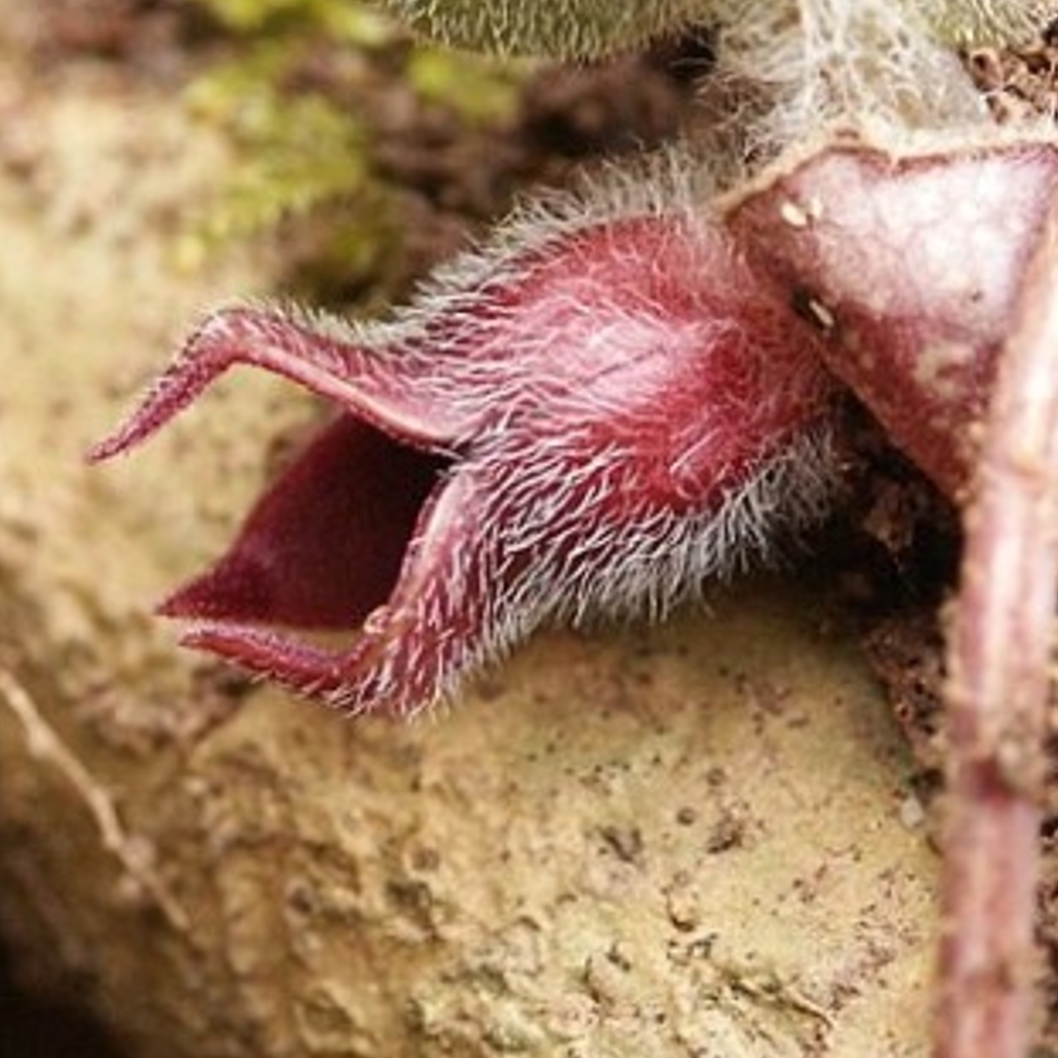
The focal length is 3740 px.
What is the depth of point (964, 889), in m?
0.065
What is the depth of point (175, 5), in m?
0.096
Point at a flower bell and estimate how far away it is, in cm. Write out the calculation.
Position in the image: (508, 454)
Endpoints: (161, 610), (807, 345)
Apparent size = √((807 − 161)² + (610 − 345)²) = 698 px
Physical size ≈ 1.4 cm
Depth = focal length × physical size / apparent size = 3740 × 1.4 / 698 = 7.5 cm
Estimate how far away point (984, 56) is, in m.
0.076
